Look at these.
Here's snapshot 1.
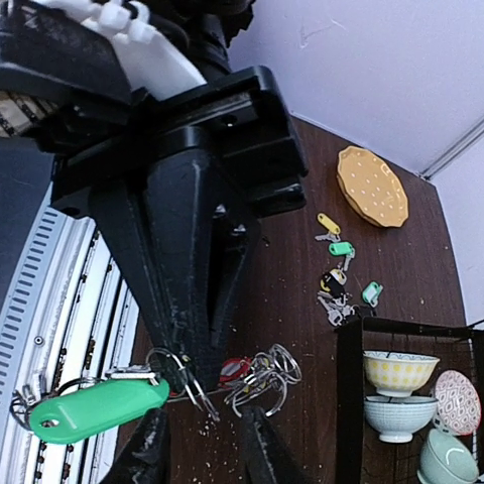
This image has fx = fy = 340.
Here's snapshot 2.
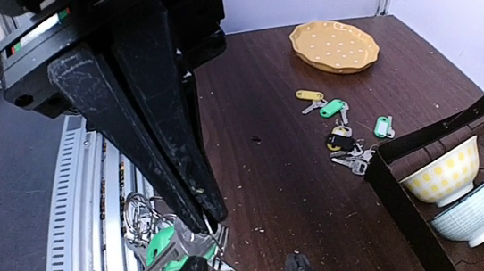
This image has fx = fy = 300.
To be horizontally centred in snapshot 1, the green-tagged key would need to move right.
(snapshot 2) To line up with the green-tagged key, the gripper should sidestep right.
